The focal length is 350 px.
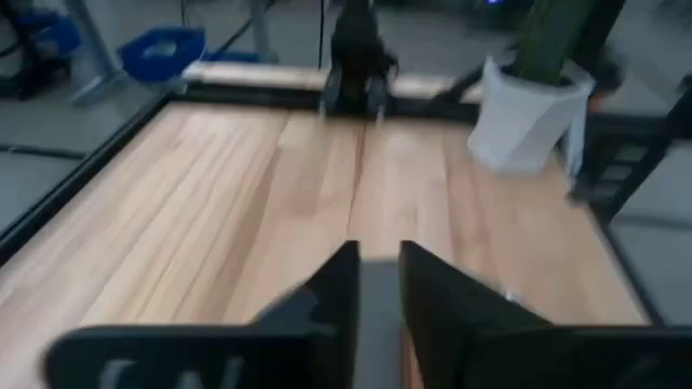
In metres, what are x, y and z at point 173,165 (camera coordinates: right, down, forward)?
(-0.273, -0.050, 0.542)

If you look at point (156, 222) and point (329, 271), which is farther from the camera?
point (156, 222)

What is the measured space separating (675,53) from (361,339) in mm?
4371

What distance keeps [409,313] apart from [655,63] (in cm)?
415.1

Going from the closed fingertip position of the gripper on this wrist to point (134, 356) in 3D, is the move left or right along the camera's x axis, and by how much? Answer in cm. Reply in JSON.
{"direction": "left", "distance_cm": 3.1}

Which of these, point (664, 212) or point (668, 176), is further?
point (668, 176)

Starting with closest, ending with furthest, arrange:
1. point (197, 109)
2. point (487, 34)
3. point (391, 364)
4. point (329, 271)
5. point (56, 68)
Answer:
point (329, 271)
point (391, 364)
point (197, 109)
point (56, 68)
point (487, 34)

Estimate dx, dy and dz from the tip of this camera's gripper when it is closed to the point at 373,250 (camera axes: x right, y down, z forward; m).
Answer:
(0.020, 0.045, 0.321)

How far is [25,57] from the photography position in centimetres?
234.6

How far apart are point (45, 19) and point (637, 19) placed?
580.0cm

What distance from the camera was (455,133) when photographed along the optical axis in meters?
0.63

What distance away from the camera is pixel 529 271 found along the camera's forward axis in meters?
0.41

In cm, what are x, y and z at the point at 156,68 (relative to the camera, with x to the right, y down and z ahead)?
(-138.6, -93.0, 249.9)

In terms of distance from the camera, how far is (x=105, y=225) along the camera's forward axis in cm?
45.0

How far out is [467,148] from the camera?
594 millimetres

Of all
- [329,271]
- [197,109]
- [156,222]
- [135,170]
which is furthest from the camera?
[197,109]

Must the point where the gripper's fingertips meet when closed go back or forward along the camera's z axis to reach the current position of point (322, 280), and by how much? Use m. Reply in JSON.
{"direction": "back", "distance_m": 0.032}

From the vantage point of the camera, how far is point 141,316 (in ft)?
1.18

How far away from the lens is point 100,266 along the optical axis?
0.40 m

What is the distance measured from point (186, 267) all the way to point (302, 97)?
404 mm

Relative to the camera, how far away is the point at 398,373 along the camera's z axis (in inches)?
12.75

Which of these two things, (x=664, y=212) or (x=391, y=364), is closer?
(x=391, y=364)

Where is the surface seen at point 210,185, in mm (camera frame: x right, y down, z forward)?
(-202, -18, 510)

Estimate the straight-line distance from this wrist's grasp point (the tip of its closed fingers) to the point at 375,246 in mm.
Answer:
327

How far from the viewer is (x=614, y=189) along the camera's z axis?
68.7 centimetres

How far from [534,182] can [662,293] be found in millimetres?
1327

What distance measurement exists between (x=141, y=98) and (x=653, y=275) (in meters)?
3.05
